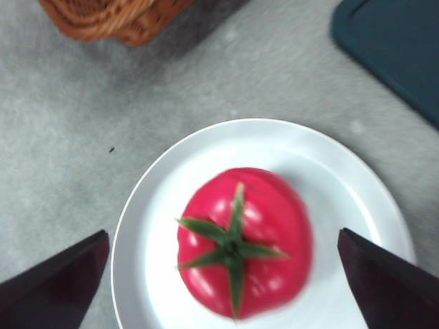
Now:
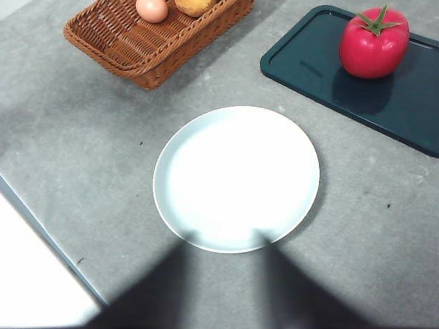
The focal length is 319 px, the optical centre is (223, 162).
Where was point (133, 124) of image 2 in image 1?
[103, 111]
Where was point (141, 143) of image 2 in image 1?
[111, 149]
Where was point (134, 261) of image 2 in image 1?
out of view
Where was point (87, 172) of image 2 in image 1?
[30, 186]
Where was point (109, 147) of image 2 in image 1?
[64, 147]
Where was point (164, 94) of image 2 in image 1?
[156, 58]
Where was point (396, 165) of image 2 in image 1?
out of view
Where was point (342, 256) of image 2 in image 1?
out of view
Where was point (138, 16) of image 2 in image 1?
out of view
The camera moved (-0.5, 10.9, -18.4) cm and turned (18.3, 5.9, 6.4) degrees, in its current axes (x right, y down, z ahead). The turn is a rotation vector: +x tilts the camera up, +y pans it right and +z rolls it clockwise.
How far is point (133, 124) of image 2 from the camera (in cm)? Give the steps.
Match in image 1: (103, 111)
Lens distortion: small
Without the rotation = (103, 111) rotated by (-18.3, -5.9, -6.4) degrees = (63, 230)
Disparity in y = 230 − 124 = 106 px
Pixels from centre = 230 − 162 = 68 px
Depth = (focal length × move down − pixels from centre × move ahead) ÷ disparity = (319 × 10.9 − 68 × (-18.4)) ÷ 106 = (3477.1 − (-1251.2)) ÷ 106 = 4728.3 ÷ 106 = 44.6 cm
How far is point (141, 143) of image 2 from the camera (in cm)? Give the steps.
Match in image 1: (111, 149)
Lens distortion: small
Without the rotation = (111, 149) rotated by (-18.3, -5.9, -6.4) degrees = (71, 271)
Disparity in y = 271 − 143 = 128 px
Pixels from centre = 271 − 162 = 109 px
Depth = (focal length × move down − pixels from centre × move ahead) ÷ disparity = (319 × 10.9 − 109 × (-18.4)) ÷ 128 = (3477.1 − (-2005.6)) ÷ 128 = 5482.7 ÷ 128 = 42.8 cm
